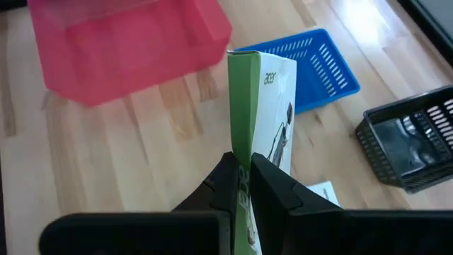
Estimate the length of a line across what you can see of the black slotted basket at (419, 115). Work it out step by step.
Physical size ≈ 11.6 cm
Opposite edges: (401, 100), (428, 187)
Apparent size = sqrt((428 - 401)^2 + (187 - 100)^2) = 91 px
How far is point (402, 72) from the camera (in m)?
0.395
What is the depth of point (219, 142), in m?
0.336
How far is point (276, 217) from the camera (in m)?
0.068
